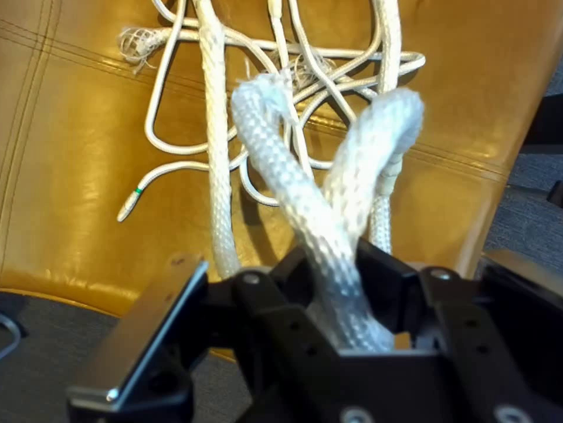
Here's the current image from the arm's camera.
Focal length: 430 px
- distance camera the point at [519, 382]
[a] 3.2 inches
[b] 2.2 inches
[c] 6.8 inches
[d] 4.7 inches
- [a] 3.2 inches
- Depth comparison between the point at [328, 294] and the point at [82, 33]: which is farther?
[a] the point at [328, 294]
[b] the point at [82, 33]
- [b] the point at [82, 33]
- the point at [243, 368] further from lens than the point at [183, 61]
[a] Yes
[b] No
- [b] No
- camera to the point at [135, 185] distance pls
[a] 14.5 inches
[b] 31.9 inches
[c] 9.8 inches
[d] 21.5 inches
- [a] 14.5 inches
- Checking: how far is the point at [362, 261] from my camera right now?
[a] 5.7 inches
[b] 3.2 inches
[c] 1.8 inches
- [a] 5.7 inches
